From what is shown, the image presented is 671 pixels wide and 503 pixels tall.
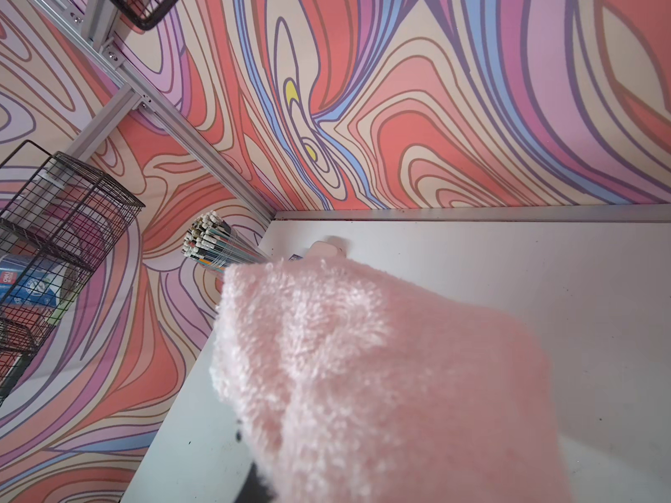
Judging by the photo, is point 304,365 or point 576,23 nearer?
point 304,365

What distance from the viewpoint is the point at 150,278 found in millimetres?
569

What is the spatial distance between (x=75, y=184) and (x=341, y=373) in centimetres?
61.5

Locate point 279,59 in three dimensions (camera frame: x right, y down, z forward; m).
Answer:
(-0.078, -0.244, 0.377)

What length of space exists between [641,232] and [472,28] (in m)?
0.250

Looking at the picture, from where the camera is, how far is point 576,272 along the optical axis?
0.315m

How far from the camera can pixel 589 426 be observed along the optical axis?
0.830ft

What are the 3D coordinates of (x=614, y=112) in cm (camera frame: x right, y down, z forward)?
(25.0, -11.7, 27.7)

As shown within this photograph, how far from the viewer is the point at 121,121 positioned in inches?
20.21

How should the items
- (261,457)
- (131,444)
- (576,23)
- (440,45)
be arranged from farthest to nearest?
(131,444), (440,45), (576,23), (261,457)

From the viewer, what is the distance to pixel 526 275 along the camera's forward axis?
33.9 cm

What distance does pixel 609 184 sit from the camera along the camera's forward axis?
0.330 metres

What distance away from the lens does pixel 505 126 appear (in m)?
0.327

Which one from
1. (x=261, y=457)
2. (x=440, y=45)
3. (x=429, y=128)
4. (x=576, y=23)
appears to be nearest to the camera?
(x=261, y=457)

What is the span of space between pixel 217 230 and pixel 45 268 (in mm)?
227

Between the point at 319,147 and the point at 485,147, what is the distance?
0.249 metres

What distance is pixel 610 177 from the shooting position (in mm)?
323

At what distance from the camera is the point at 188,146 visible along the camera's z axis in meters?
0.597

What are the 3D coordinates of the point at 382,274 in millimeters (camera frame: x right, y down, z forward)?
(13, 6, 84)

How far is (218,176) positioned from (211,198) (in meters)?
0.053

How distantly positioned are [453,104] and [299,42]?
19.9cm

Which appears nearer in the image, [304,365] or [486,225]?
[304,365]

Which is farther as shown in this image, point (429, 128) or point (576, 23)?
point (429, 128)
